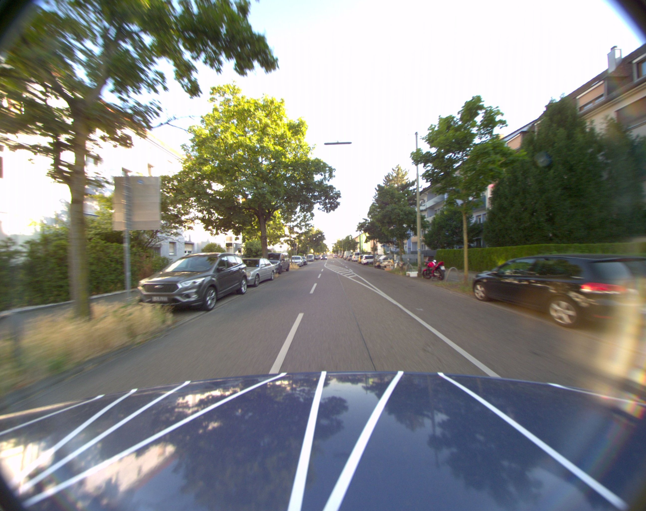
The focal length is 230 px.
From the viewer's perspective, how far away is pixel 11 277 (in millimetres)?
6598

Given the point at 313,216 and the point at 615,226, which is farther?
the point at 313,216

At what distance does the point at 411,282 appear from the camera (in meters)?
13.2

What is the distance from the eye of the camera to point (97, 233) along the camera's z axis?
11733 millimetres

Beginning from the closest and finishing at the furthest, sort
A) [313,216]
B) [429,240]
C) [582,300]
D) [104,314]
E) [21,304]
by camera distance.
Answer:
[582,300], [104,314], [21,304], [313,216], [429,240]

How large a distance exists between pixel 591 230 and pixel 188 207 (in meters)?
21.2

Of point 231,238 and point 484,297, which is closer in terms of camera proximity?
point 484,297

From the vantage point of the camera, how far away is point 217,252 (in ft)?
86.3

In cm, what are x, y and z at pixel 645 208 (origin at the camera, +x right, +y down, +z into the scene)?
(1703, -261, 1201)

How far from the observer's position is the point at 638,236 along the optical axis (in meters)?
11.3

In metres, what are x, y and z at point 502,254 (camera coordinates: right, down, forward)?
(10.17, -0.18, 12.96)

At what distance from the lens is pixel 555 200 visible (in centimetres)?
1179

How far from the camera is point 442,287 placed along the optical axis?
1045 cm

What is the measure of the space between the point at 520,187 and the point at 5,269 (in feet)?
71.1

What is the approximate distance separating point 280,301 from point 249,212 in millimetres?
10761

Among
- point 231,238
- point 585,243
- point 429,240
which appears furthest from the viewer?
point 231,238

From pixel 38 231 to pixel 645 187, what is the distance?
32.9 metres

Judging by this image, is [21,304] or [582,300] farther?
[21,304]

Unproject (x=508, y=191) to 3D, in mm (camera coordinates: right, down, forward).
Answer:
(11021, -3993, 13576)

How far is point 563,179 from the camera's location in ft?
39.3

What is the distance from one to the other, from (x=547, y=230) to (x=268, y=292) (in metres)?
14.9

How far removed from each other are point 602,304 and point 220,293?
8.83 meters

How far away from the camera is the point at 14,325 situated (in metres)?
5.80
